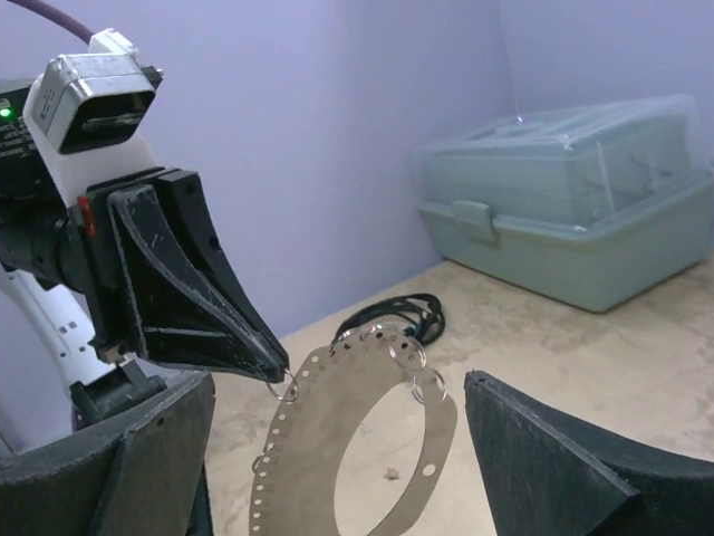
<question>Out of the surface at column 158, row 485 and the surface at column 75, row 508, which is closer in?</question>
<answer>The surface at column 75, row 508</answer>
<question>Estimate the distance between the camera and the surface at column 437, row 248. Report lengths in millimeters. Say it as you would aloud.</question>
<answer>Nine hundred twenty-one millimetres</answer>
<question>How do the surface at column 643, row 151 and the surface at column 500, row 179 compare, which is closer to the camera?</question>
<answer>The surface at column 643, row 151</answer>
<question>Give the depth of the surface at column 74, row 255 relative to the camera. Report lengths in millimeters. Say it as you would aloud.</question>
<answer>Two hundred forty-six millimetres</answer>
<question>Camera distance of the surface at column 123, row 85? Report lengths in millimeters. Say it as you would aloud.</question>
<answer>Two hundred seventeen millimetres</answer>
